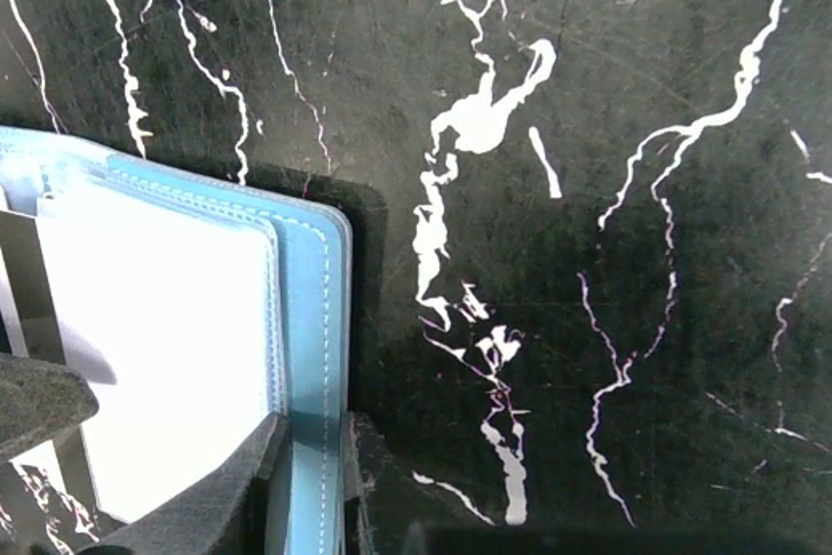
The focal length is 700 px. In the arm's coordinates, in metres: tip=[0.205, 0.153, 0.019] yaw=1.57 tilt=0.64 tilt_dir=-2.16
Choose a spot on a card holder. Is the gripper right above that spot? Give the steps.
Card holder: at (98, 201)
Going straight down, the gripper lands at: (313, 425)
Error right in the picture ~ -0.047 m
Error up in the picture ~ 0.044 m
Picture right, in the arm's axes = (cos(yaw), sin(yaw)) = (cos(1.57), sin(1.57)) = (0.001, 1.000)
Picture up, in the arm's axes = (-sin(yaw), cos(yaw)) = (-1.000, 0.001)
Move = error right * picture right + error up * picture up = -0.047 * (0.001, 1.000) + 0.044 * (-1.000, 0.001) = (-0.044, -0.047) m
Target = tip + move = (0.205, 0.153) + (-0.044, -0.047) = (0.161, 0.106) m
Distance to move = sqrt((-0.044)**2 + (-0.047)**2) = 0.064 m
Lined up (within 0.02 m)? 0.064 >= 0.02, so no
